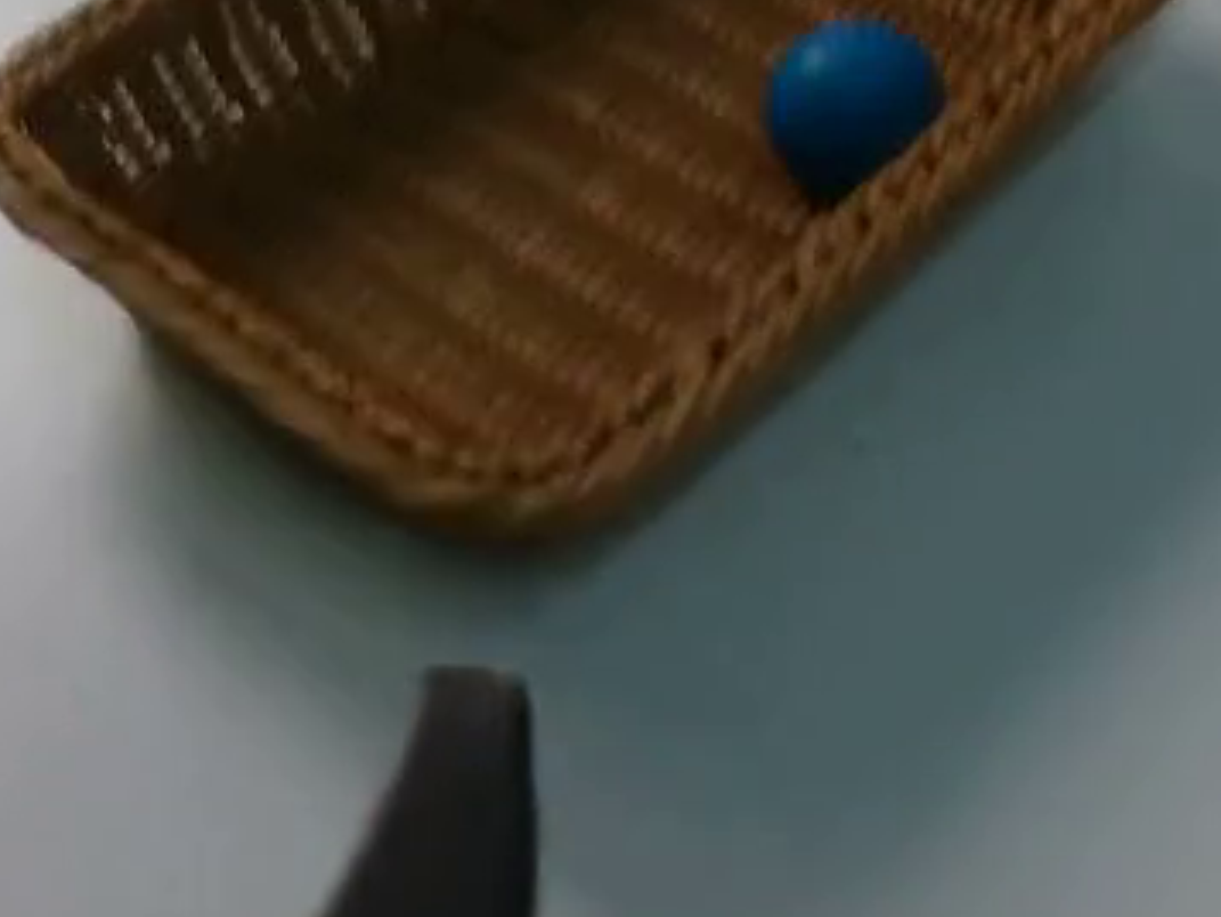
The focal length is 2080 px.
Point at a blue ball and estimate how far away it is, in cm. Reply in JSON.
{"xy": [856, 87], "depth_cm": 51.1}
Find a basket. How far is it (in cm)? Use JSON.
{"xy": [408, 145], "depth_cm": 56.4}
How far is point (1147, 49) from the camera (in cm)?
58.5
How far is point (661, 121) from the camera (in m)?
0.564
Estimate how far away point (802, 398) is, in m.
0.505
